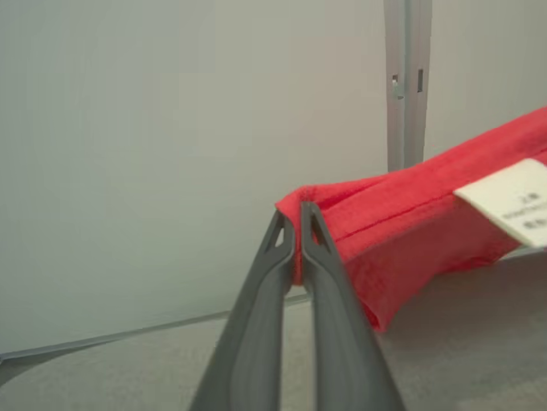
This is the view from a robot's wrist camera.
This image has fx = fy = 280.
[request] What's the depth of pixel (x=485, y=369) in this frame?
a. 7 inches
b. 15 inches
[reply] a.
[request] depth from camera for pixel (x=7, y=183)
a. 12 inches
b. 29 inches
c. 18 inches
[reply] c.
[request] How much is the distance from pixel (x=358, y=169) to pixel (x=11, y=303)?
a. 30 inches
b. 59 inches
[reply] a.
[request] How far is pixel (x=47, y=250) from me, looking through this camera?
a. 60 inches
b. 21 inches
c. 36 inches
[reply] b.
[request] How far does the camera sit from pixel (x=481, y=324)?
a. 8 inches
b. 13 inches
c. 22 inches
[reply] a.
